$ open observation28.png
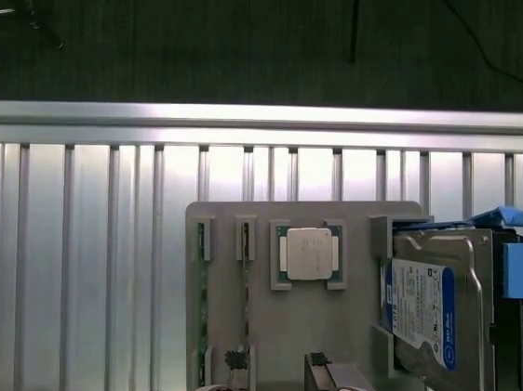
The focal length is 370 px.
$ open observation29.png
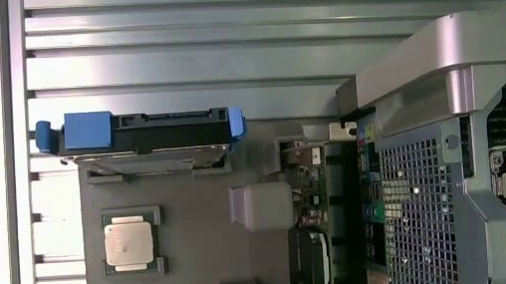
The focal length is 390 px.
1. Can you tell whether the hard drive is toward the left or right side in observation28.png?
right
